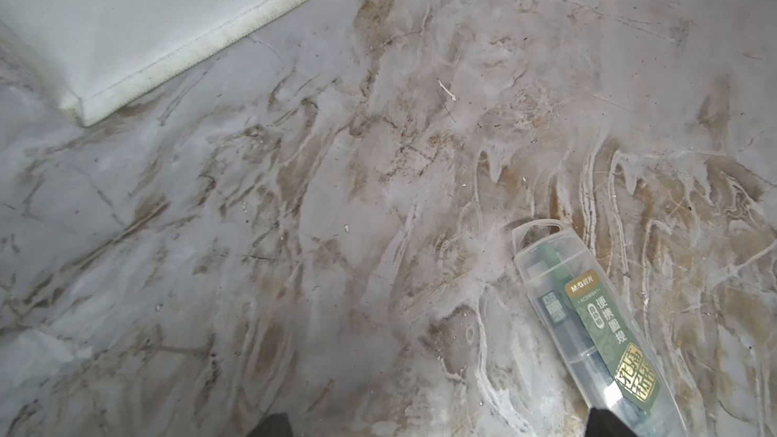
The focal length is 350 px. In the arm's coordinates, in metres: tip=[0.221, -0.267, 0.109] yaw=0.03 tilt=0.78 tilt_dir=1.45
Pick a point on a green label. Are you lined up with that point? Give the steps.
Green label: at (630, 367)
Where the gripper would land, going straight down: (415, 389)
Gap right in the image ≈ 0.112 m
Gap up in the image ≈ 0.010 m
Image right, in the arm's axes = (cos(yaw), sin(yaw)) = (cos(0.03), sin(0.03)) = (1.000, 0.030)
Image up, in the arm's axes = (-sin(yaw), cos(yaw)) = (-0.030, 1.000)
Move = gap right × image right + gap up × image up = 0.112 × (1.000, 0.030) + 0.010 × (-0.030, 1.000) = (0.112, 0.013) m
New position = tip + move = (0.221, -0.267) + (0.112, 0.013) = (0.333, -0.254) m
Length of the move = √(0.112² + 0.013²) = 0.113 m
Lined up (within 0.02 m)? 0.113 ≥ 0.02, so no
